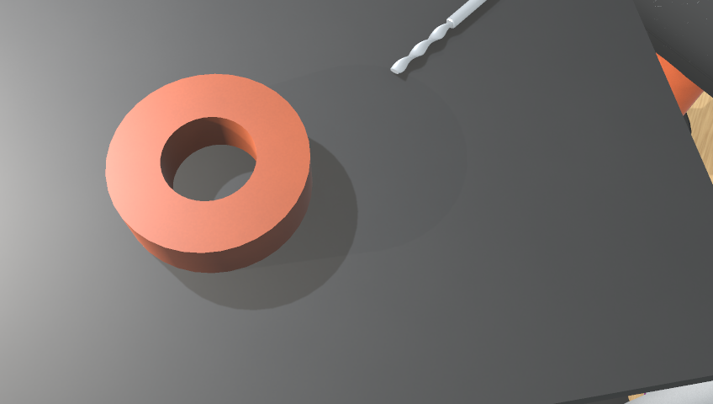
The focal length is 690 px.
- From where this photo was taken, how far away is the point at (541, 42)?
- approximately 0.277 metres
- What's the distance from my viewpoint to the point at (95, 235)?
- approximately 0.238 metres
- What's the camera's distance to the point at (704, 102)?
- approximately 0.755 metres
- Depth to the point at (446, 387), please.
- approximately 0.218 metres
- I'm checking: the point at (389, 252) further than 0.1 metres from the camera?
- yes
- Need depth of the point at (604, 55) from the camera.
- approximately 0.275 metres
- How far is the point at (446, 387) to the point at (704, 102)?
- approximately 0.663 metres
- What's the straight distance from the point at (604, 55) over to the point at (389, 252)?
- approximately 0.121 metres
